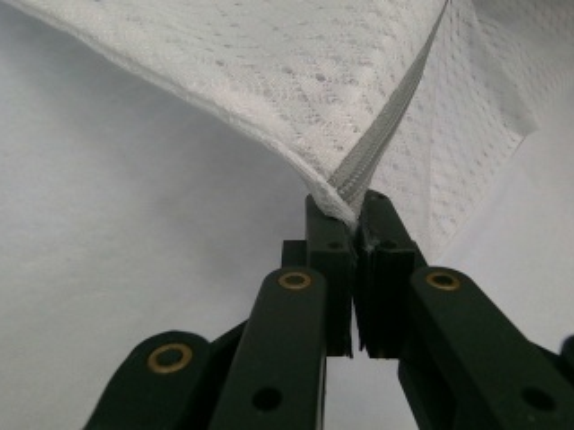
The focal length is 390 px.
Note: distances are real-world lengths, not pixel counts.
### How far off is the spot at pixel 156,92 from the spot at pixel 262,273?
Around 6.4 cm, point to point.

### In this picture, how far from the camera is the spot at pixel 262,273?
The spot at pixel 262,273 sits about 12.2 cm away.

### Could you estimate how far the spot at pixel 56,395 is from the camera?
It's roughly 9.8 cm from the lens.

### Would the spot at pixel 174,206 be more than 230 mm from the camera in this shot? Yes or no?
No

